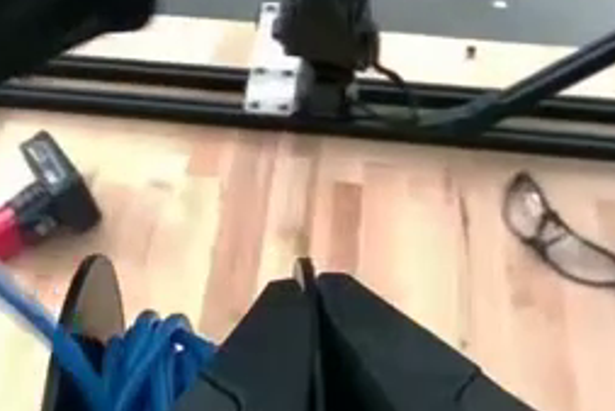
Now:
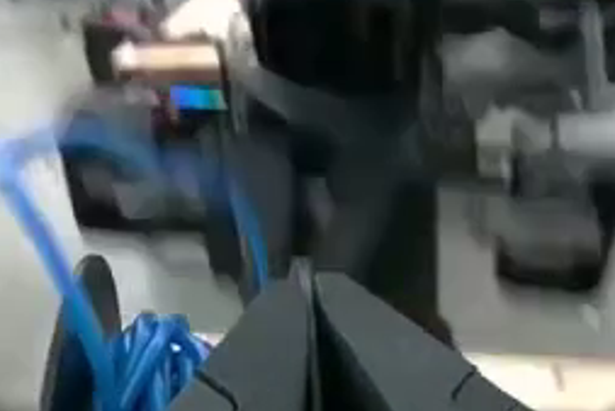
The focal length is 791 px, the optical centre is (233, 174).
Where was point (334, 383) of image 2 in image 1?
on the gripper
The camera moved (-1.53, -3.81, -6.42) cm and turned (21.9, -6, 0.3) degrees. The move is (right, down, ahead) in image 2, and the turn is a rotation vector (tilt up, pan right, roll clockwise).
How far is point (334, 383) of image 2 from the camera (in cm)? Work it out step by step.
Match in image 1: it moves with the camera, so can't triangulate
Depth by eye ≈ 8.7 cm
